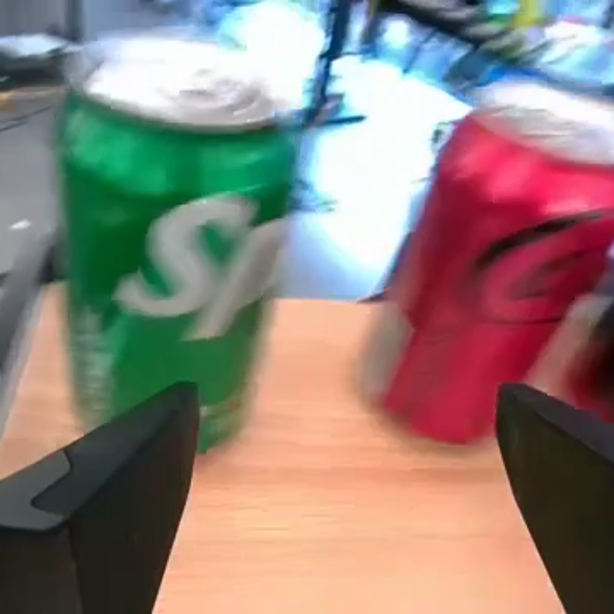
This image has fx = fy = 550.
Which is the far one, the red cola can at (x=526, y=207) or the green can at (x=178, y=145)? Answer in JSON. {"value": "red cola can"}
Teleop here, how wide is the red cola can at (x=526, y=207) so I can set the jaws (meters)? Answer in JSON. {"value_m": 0.052}
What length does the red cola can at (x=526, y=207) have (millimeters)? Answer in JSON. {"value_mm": 121}
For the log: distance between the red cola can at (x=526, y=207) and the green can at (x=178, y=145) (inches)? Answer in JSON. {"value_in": 3.6}
